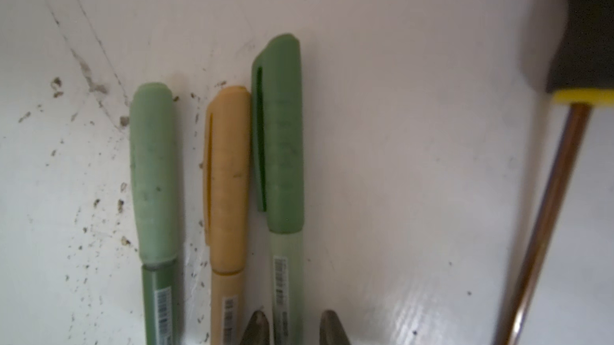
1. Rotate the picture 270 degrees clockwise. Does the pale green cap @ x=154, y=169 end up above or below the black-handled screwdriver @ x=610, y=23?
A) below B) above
A
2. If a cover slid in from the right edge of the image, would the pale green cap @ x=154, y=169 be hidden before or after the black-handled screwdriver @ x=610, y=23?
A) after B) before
A
